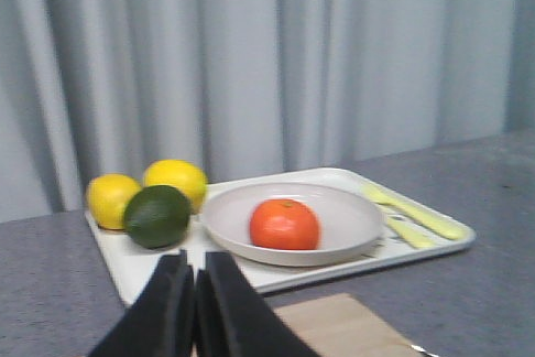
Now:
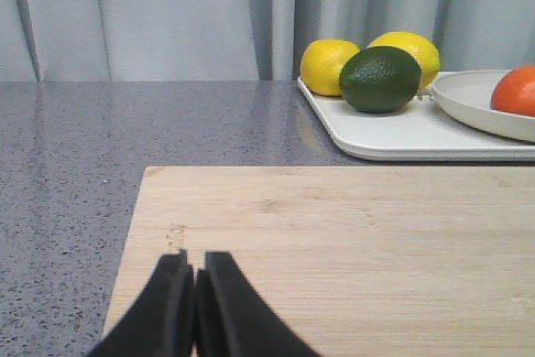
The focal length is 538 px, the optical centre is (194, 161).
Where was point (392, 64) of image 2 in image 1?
[164, 206]
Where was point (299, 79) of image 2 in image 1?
[87, 214]
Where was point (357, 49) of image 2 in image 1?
[135, 186]
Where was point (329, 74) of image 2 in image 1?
[113, 213]
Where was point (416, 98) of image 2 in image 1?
[193, 220]
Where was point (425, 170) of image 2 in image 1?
hidden
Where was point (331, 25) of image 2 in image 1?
[112, 152]
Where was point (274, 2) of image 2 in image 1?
[54, 140]
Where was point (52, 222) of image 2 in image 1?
out of view
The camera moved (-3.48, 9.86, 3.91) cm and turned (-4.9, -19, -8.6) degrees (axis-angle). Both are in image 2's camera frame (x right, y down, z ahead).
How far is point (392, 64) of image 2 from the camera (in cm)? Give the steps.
Match in image 1: (164, 206)
Lens distortion: small
Corrected for the turn = (164, 206) rotated by (4.9, 19, 8.6) degrees = (342, 169)
Shift in y = 169 - 64 = 105 px
Pixels from centre = 169 - 161 = 8 px
Depth = (focal length × move down - pixels from centre × move ahead) / shift = (538 × 9.86 - 8 × 3.91) / 105 = (5304.68 - 31.28) / 105 = 5273.4 / 105 = 50.2 cm
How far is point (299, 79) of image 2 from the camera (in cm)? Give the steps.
Match in image 1: (87, 214)
Lens distortion: small
Corrected for the turn = (87, 214) rotated by (4.9, 19, 8.6) degrees = (264, 164)
Shift in y = 164 - 79 = 85 px
Pixels from centre = 164 - 161 = 3 px
Depth = (focal length × move down - pixels from centre × move ahead) / shift = (538 × 9.86 - 3 × 3.91) / 85 = (5304.68 - 11.73) / 85 = 5292.95 / 85 = 62.3 cm
